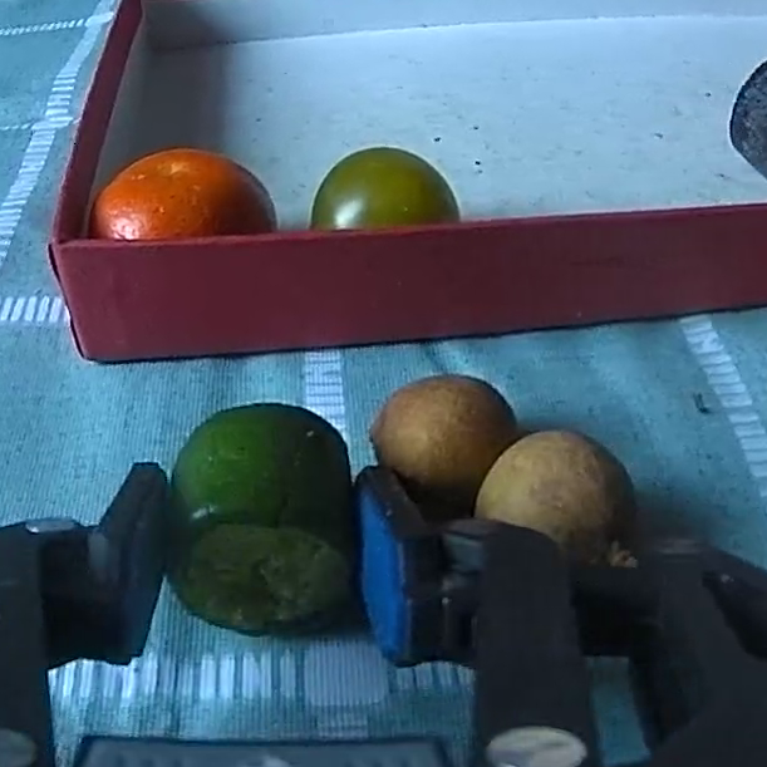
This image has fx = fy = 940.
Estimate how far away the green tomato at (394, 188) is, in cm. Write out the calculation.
Actual size ≈ 3.0 cm
Edge pixels: (318, 188), (451, 188)
Size in pixels = 451 - 318 = 133 px
Distance = focal length * actual size / size in pixels = 940 * 3.0 / 133 = 21.2 cm
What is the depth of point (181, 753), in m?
0.061
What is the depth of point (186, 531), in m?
0.132
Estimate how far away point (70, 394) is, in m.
0.208
